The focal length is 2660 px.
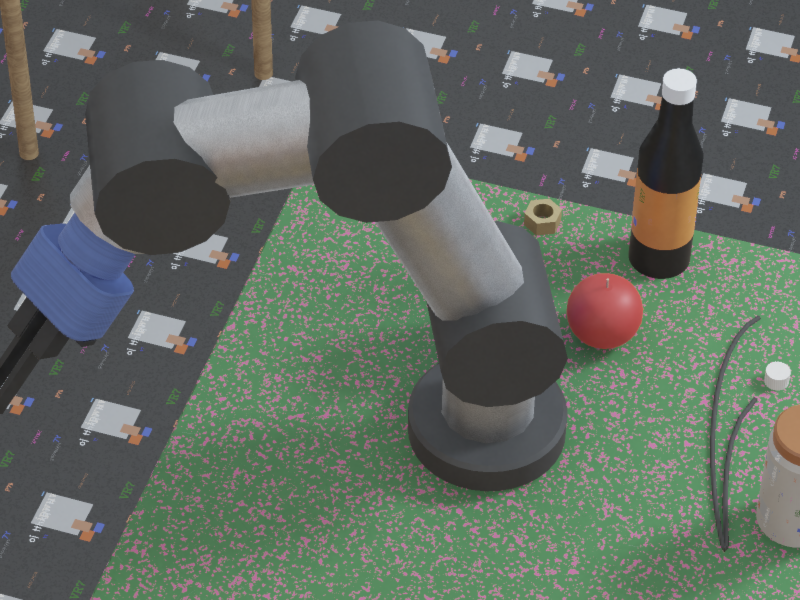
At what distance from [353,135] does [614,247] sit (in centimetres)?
59.8

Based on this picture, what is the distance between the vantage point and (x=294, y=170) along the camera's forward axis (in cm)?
212.0

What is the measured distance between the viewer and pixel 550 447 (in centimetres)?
237.5

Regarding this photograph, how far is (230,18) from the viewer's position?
4.100 m

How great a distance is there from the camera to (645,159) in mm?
2469

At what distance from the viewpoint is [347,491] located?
2.380 meters

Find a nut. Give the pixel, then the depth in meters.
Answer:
(542, 223), 2.589 meters

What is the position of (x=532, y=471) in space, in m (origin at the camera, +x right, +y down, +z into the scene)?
(0.118, 0.153, 2.374)

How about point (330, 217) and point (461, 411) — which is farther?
point (330, 217)

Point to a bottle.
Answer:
(667, 184)

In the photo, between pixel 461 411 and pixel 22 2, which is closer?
pixel 461 411

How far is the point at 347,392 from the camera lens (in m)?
2.460

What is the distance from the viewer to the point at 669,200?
97.79 inches

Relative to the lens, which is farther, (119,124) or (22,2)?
(22,2)

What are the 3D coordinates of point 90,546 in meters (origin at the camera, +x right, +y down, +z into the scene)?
(-0.395, 0.315, 3.401)

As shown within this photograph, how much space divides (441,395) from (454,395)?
0.063 meters

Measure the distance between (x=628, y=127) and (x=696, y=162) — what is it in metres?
1.484

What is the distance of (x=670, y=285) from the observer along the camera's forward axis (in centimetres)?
255.6

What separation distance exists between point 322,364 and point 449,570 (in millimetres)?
265
